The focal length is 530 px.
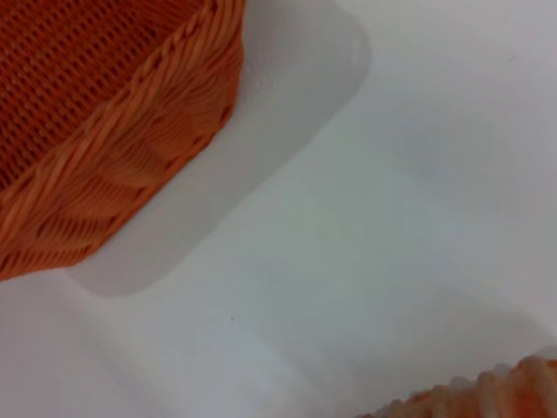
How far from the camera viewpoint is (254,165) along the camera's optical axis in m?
0.31

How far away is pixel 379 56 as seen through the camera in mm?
315

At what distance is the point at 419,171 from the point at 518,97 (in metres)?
0.07

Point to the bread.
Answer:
(487,394)

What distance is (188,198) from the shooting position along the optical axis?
1.035 feet

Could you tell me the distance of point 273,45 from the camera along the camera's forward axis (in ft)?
1.10

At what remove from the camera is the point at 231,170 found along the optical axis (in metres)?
0.32

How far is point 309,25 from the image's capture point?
0.33 m

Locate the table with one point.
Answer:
(348, 219)

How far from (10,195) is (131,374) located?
13.2 cm

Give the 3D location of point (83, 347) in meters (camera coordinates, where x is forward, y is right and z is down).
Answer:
(0.303, -0.115, 0.079)

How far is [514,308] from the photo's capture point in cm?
25.9

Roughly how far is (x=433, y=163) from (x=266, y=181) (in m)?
0.09

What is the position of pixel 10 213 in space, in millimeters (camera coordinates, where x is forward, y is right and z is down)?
(202, -104, 1)

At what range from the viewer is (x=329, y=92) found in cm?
31.6

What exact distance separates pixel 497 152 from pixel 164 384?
0.22 metres

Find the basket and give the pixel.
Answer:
(105, 131)
